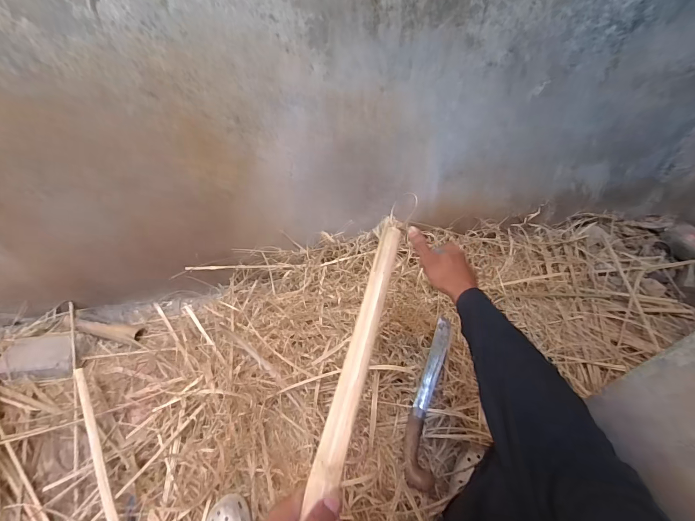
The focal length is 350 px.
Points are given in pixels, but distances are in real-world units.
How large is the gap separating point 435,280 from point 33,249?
983 millimetres

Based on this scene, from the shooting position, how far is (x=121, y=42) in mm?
560

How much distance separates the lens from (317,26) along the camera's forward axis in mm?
579

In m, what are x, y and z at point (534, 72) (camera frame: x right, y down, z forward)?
(0.377, -0.378, 0.697)

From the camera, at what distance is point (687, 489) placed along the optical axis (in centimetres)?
32.9

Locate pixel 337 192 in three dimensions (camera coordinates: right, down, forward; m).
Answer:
(-0.027, -0.174, 0.877)

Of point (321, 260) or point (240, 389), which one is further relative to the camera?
point (321, 260)

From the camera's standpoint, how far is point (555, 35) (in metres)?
0.647

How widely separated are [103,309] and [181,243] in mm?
409

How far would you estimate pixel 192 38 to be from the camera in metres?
0.568

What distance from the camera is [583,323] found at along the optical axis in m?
0.903

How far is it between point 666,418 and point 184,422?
0.867 metres

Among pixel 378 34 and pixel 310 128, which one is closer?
pixel 378 34

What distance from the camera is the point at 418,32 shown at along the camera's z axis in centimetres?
60.9

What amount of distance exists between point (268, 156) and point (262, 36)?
0.765 feet

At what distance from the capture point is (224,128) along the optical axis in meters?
0.696

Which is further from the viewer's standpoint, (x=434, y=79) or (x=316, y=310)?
(x=316, y=310)

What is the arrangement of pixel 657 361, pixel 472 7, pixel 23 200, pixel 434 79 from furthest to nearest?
1. pixel 23 200
2. pixel 434 79
3. pixel 472 7
4. pixel 657 361

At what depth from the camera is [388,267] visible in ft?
1.675

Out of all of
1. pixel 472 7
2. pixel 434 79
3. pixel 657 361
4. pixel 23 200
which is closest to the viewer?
pixel 657 361

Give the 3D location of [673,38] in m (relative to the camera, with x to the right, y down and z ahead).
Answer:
(0.629, -0.428, 0.667)

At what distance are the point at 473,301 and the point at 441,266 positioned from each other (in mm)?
81

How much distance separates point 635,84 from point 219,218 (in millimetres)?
994
